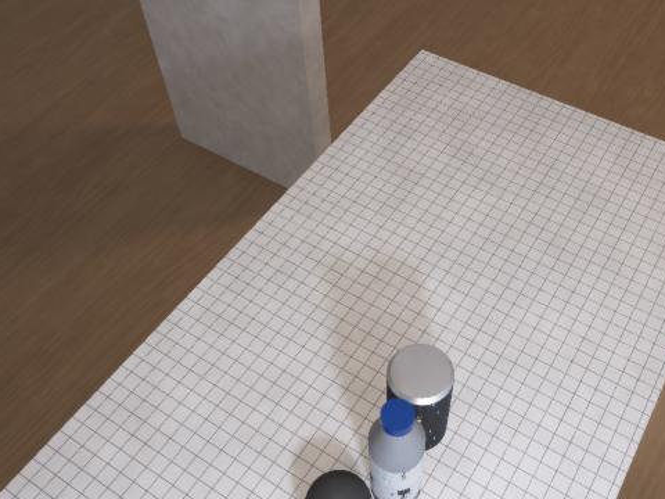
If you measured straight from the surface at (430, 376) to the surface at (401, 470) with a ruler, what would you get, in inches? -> 3.6
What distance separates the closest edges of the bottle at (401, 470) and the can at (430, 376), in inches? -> 0.4
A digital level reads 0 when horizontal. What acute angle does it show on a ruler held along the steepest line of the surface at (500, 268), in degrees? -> 0
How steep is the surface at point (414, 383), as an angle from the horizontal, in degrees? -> 0
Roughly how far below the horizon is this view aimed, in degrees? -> 52
